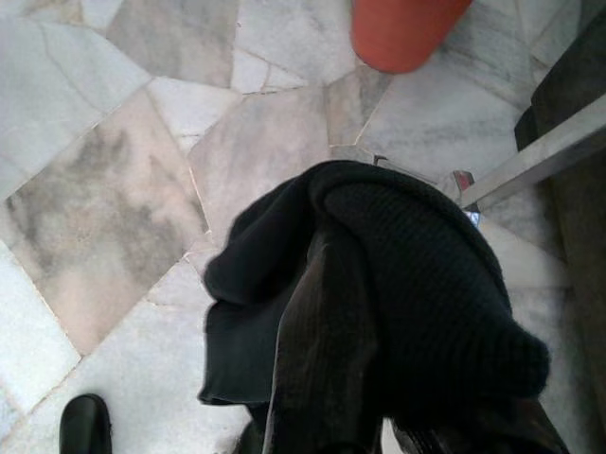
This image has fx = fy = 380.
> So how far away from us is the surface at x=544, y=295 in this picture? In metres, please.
around 0.741 metres
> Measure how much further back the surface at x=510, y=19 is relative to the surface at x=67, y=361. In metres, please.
around 0.309 metres
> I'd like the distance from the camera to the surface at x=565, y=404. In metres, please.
around 0.687 metres
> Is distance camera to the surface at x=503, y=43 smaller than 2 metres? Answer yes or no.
yes
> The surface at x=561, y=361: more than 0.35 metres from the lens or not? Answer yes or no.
yes
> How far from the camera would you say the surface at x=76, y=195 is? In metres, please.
around 0.701 metres
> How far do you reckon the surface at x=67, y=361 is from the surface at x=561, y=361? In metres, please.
around 0.865 metres
